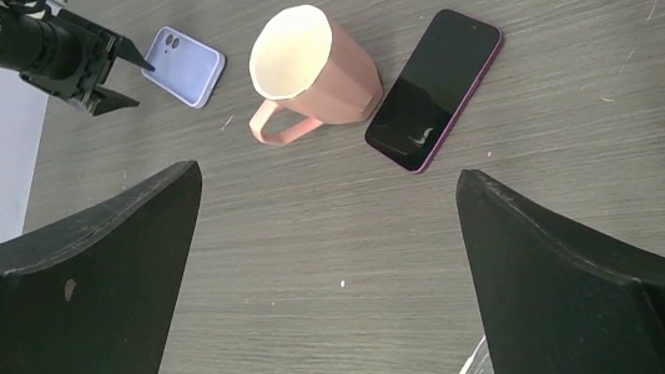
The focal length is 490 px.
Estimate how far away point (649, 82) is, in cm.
35.1
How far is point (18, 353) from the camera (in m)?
0.066
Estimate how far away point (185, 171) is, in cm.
13.8
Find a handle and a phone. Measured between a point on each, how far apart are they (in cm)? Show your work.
Handle: at (271, 107), depth ≈ 40.6 cm
Phone: at (439, 79), depth ≈ 43.2 cm
Gap across the image ≈ 14.8 cm
Depth gap = 43.2 - 40.6 = 2.6 cm
Distance = √(gap across the image² + depth gap²) = √(14.8² + 2.6²) = 15.0 cm
